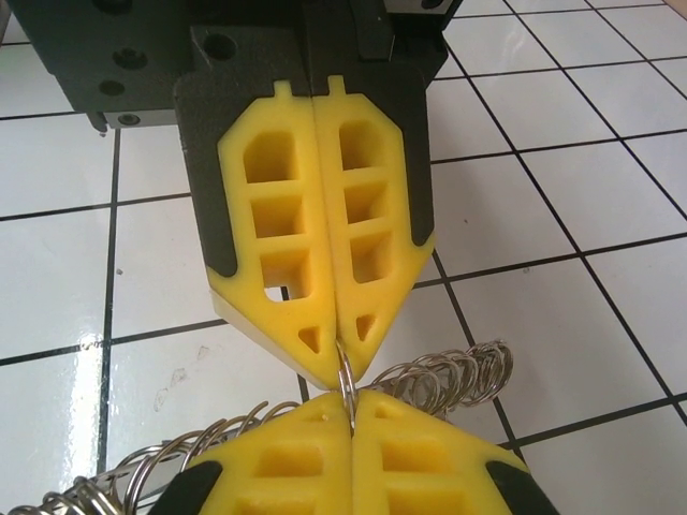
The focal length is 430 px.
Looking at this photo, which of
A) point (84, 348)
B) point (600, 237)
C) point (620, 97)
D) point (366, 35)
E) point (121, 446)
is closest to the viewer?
point (366, 35)

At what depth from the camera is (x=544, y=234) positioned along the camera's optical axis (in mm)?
295

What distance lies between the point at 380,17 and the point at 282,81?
2.7 centimetres

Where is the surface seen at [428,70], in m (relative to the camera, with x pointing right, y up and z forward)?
(0.026, 0.059, 0.129)

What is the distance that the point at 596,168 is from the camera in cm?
33.4

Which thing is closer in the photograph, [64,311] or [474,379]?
[474,379]

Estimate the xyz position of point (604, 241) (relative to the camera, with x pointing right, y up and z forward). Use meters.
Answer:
(0.184, 0.014, 0.295)

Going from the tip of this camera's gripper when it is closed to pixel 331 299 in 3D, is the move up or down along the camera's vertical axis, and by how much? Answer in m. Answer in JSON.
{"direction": "up", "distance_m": 0.026}

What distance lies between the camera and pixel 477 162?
12.93 inches

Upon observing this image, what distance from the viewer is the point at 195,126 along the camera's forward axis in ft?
0.264

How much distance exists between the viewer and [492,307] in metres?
0.261

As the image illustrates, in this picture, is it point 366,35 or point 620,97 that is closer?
point 366,35

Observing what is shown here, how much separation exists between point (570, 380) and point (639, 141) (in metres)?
0.241

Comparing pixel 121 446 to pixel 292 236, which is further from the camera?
pixel 121 446

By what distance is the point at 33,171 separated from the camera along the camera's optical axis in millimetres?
292

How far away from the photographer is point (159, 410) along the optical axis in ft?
0.702

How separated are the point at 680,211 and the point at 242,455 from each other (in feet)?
1.225

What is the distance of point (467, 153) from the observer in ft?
1.092

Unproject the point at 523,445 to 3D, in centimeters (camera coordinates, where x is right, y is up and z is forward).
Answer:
(9.3, -9.5, 21.8)

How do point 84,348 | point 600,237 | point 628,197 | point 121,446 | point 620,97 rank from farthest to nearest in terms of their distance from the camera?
point 620,97, point 628,197, point 600,237, point 84,348, point 121,446

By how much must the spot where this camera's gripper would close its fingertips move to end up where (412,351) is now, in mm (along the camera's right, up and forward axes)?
(37, -17, 148)

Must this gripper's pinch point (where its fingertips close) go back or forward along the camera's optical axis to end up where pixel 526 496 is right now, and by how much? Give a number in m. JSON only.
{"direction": "back", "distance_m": 0.038}

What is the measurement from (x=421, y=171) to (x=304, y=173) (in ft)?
0.092

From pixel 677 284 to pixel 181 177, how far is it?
0.345 metres

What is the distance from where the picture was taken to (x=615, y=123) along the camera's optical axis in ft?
1.205

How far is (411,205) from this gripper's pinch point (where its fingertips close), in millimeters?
49

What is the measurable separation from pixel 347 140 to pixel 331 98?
1.0 centimetres
